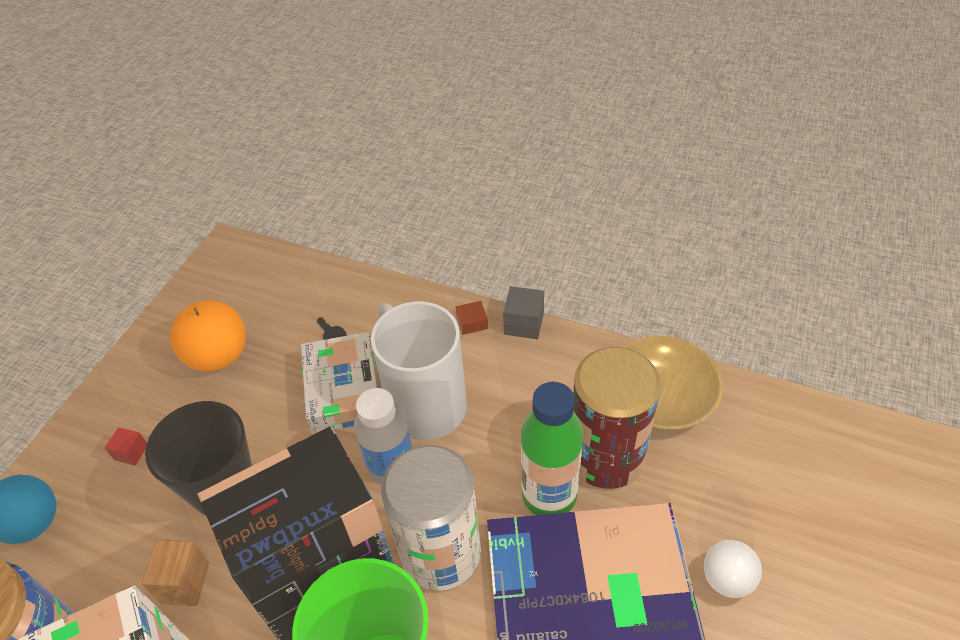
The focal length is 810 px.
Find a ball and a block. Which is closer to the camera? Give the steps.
Ball: pixel (732, 568), depth ≈ 60.4 cm
Block: pixel (126, 446), depth ≈ 71.8 cm
Depths: 60.4 < 71.8
Closer to the camera: ball
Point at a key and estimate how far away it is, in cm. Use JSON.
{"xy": [330, 330], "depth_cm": 81.6}
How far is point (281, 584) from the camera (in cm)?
53.3
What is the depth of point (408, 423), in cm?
71.6
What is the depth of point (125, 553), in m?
0.677
